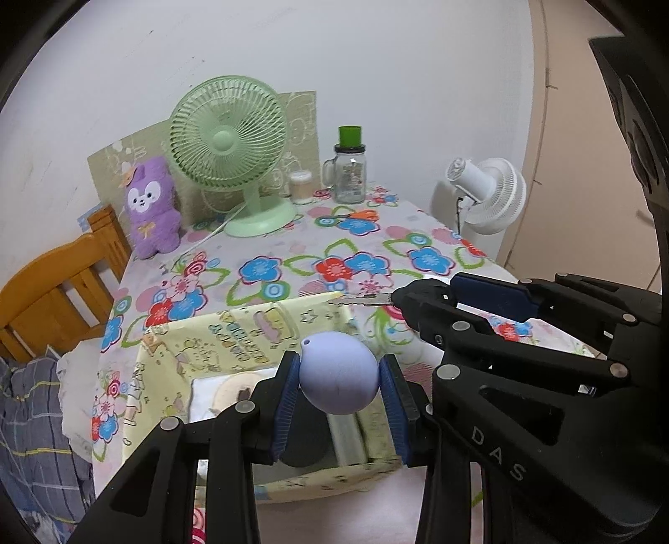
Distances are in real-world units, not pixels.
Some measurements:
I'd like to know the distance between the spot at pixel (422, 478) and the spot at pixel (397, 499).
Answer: My estimate is 3 centimetres.
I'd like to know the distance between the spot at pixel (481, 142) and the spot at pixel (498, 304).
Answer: My estimate is 102 centimetres.
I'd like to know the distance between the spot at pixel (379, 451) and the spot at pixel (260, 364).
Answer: My estimate is 15 centimetres.
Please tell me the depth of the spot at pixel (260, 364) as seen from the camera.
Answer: It's 25 centimetres away.
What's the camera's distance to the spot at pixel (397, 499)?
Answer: Somewhere near 17 centimetres.
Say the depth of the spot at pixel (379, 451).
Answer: The spot at pixel (379, 451) sits about 15 centimetres away.
